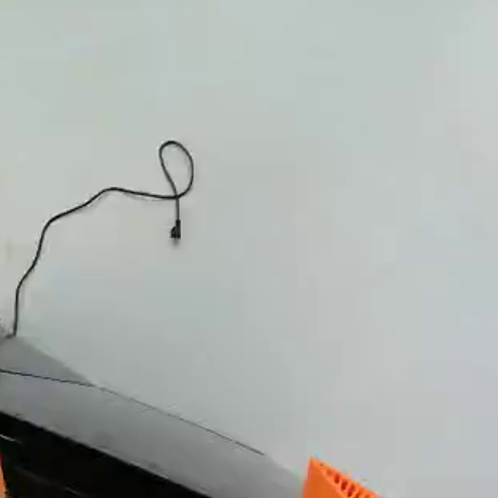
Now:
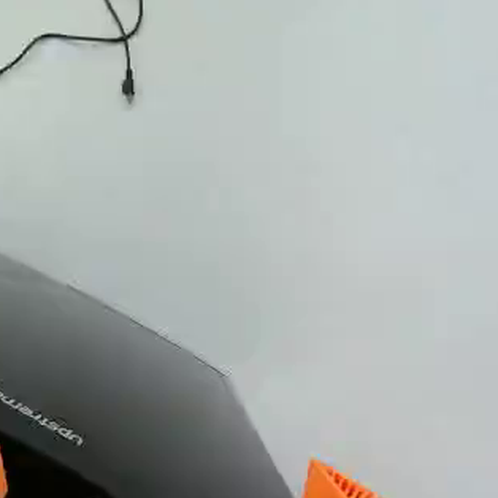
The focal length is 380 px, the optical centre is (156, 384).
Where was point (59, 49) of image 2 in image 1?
[120, 200]
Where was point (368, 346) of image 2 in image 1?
[389, 472]
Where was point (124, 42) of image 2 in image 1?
[176, 199]
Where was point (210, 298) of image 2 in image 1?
[236, 413]
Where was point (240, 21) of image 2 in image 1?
[271, 193]
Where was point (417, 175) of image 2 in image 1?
[425, 321]
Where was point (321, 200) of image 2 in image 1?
[339, 335]
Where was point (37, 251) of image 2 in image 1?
[78, 356]
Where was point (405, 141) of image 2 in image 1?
[412, 293]
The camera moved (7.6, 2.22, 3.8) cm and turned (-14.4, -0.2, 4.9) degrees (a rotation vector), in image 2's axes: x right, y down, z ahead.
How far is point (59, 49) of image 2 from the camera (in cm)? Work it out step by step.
In image 1: (120, 200)
Lens distortion: too large to triangulate
Depth ≈ 86.7 cm
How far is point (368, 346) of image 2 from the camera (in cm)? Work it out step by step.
In image 1: (389, 472)
Lens distortion: small
Without the rotation = (389, 472) rotated by (14.4, 0.2, -4.9) degrees = (389, 355)
Disparity in x = 389 - 368 = 21 px
Pixels from centre = 389 - 156 = 233 px
Depth = (focal length × move right - pixels from centre × move ahead) / disparity = (380 × 7.6 - 233 × 3.8) / 21 = (2888 - 885.4) / 21 = 2002.6 / 21 = 95.4 cm
